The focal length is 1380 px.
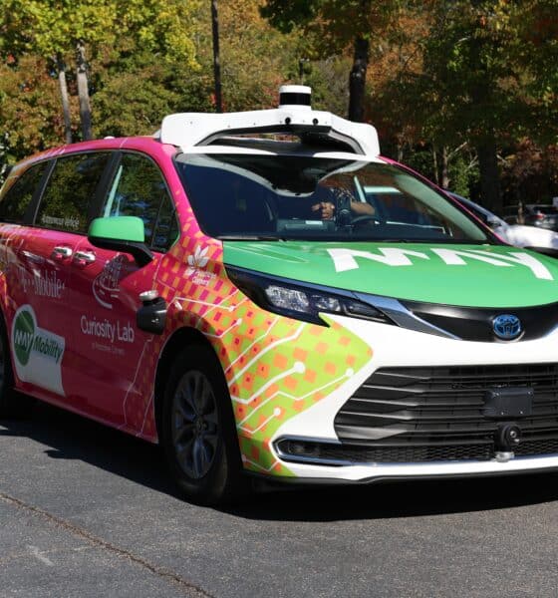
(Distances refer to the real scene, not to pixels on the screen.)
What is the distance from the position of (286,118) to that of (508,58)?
22.0 meters

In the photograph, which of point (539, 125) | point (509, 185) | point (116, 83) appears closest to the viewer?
point (539, 125)

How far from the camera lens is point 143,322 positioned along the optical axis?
643 cm

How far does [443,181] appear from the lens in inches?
2359

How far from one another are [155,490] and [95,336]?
3.21 ft

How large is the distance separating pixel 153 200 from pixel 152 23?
39.3 meters

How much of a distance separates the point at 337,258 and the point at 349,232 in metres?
0.76

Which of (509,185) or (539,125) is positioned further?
(509,185)

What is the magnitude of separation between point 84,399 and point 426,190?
2149mm

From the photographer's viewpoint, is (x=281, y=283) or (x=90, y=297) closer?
(x=281, y=283)

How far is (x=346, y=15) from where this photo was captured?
26.9 metres

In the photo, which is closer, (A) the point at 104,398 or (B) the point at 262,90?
(A) the point at 104,398

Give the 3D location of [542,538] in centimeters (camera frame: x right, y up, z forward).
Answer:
(105, -95, 547)

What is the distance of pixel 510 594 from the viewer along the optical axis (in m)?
4.64

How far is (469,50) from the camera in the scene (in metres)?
30.7

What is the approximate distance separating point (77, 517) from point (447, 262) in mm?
1957

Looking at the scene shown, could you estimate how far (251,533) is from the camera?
560 cm

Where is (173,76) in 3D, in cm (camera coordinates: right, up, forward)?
(-501, 1061, 6556)

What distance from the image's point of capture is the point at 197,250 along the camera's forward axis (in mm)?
6230

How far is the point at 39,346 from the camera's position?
7.91 m

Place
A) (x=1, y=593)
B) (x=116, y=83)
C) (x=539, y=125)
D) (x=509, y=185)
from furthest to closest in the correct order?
(x=509, y=185) → (x=116, y=83) → (x=539, y=125) → (x=1, y=593)

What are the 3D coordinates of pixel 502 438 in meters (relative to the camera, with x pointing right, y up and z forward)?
(0.92, -0.57, 5.65)

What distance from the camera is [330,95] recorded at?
65.7m
